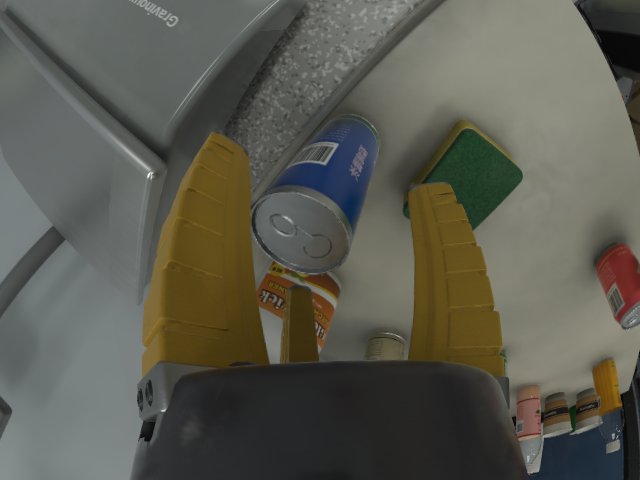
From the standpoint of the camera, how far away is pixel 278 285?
28.6 centimetres

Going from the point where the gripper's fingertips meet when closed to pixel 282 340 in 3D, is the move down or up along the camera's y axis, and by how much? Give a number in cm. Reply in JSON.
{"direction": "down", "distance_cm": 6.0}

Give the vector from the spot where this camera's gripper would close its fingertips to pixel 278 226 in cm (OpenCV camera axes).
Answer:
(-2.0, 0.1, -0.2)

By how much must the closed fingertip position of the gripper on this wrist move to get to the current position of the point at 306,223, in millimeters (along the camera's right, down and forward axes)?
(-6, 0, -9)

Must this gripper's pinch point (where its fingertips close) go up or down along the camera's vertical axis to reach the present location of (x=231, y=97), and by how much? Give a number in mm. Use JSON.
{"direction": "up", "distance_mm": 78}

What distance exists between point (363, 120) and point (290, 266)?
132mm

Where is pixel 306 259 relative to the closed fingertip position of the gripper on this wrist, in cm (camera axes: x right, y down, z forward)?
(-0.7, 1.8, 0.8)

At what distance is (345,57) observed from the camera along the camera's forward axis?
0.138 meters

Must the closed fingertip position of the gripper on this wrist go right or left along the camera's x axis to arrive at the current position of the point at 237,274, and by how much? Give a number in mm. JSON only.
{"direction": "left", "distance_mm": 19}

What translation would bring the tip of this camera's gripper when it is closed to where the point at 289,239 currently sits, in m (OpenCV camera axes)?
(-0.015, 0.008, 0.002)

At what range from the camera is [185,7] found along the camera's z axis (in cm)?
8.6

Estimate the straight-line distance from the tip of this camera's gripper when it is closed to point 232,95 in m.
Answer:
0.094

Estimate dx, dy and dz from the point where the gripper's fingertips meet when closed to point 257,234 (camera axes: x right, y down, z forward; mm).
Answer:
(-33, 5, 6)

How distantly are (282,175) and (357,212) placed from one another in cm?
4.3

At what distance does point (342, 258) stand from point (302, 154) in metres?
0.064

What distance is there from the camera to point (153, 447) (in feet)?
0.083

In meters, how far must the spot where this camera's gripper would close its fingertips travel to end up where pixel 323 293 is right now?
0.193

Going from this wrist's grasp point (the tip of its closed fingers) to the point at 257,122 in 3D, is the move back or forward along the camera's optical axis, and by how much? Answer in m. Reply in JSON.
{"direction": "forward", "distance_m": 0.049}

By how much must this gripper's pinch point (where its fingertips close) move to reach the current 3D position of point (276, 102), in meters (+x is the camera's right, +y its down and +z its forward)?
(-0.030, -0.088, 0.035)

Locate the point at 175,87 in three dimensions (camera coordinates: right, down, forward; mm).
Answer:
(-68, -72, 101)
